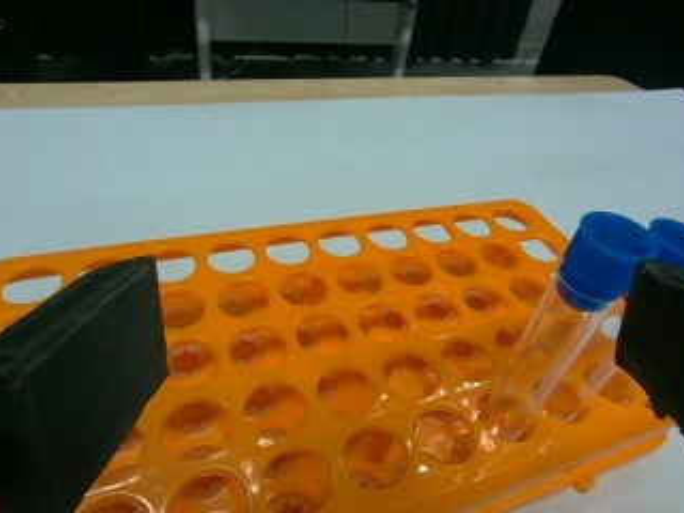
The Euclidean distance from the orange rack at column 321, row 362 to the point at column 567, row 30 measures 1547 millimeters.
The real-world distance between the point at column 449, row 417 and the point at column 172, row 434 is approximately 84 millimeters.
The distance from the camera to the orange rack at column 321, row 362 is 151 millimeters.
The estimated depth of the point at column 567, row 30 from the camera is 1356 millimeters.
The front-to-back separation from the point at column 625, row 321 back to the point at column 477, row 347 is 83 millimeters.
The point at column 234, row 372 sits 144 millimeters from the camera.
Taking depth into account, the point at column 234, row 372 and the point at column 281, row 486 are 37 millimeters apart.
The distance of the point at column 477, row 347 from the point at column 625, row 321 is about 85 millimeters.
